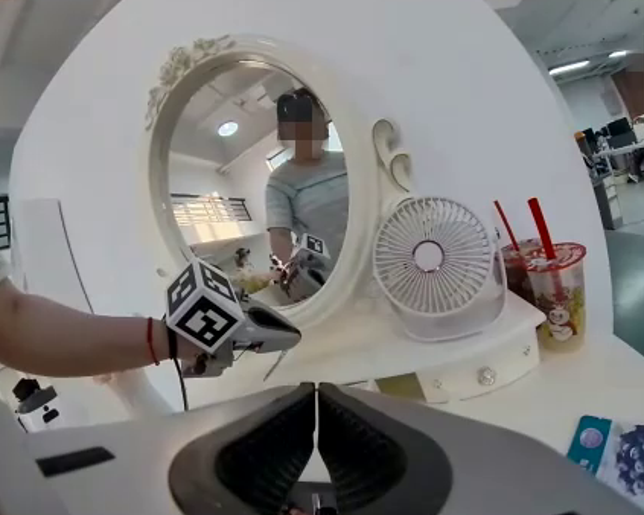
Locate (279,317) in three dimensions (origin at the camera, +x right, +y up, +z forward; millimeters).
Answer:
(-69, -97, 359)

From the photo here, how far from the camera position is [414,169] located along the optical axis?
35.6 centimetres

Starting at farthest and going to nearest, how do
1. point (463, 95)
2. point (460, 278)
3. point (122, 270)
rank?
1. point (122, 270)
2. point (463, 95)
3. point (460, 278)

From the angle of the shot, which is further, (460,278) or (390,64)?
(390,64)

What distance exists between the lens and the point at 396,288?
0.968ft

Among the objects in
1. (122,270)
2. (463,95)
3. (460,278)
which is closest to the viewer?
(460,278)

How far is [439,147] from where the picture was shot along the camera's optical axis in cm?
34.1

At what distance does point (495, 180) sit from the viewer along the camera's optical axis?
1.071 feet

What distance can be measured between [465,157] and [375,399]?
399mm

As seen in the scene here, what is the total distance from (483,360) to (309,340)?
1.009ft

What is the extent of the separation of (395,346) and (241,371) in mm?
384

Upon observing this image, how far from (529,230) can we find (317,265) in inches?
15.43

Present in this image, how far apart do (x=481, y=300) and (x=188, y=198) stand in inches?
25.32

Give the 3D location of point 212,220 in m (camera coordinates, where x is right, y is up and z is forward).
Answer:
(-0.263, 0.092, 0.518)

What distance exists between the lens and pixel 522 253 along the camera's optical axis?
287 millimetres

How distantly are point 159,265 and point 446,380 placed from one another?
25.81 inches

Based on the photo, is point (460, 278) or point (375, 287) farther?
point (375, 287)

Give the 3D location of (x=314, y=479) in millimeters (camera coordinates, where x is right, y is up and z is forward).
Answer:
(-6, -221, 173)

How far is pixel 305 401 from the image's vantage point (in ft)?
0.297

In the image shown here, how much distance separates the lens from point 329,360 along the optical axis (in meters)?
0.382

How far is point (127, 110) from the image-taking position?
509 millimetres

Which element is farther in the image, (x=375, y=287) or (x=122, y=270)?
(x=122, y=270)

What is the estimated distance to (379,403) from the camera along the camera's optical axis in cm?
8.3
